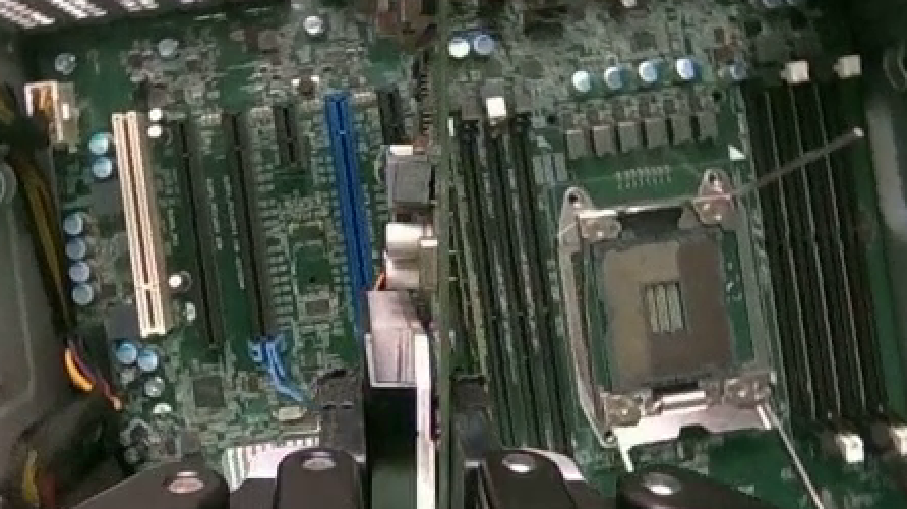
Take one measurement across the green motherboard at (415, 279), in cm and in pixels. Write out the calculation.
Real size ≈ 31.1 cm
Endpoints: (96, 327), (874, 212)
Size in pixels = √((874 − 96)² + (327 − 212)²) = 786 px
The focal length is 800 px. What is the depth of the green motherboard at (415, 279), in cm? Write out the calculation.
Depth = focal length × real size / size in pixels = 800 × 31.1 / 786 = 31.7 cm
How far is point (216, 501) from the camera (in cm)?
9.7
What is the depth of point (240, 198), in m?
0.313
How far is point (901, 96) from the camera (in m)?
0.300
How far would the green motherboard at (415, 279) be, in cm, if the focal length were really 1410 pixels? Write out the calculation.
Depth = focal length × real size / size in pixels = 1410 × 31.1 / 786 = 55.8 cm
